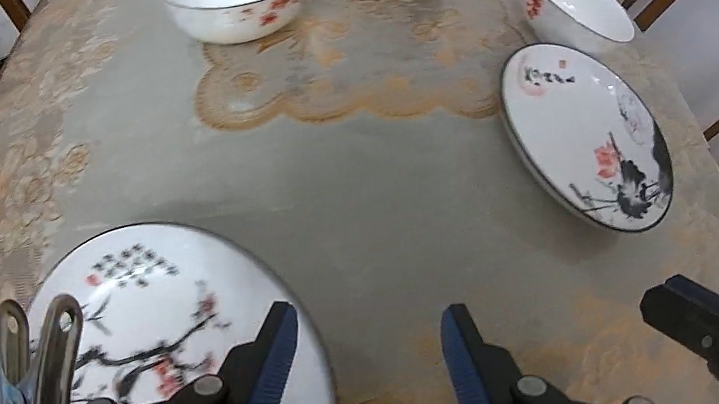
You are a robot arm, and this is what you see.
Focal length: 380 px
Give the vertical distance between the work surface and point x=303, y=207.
0 millimetres
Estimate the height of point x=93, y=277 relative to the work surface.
29 millimetres
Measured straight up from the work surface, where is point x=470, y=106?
0 millimetres
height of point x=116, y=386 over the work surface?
16 millimetres
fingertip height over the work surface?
84 millimetres
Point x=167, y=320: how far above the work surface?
18 millimetres
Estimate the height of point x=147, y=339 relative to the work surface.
18 millimetres
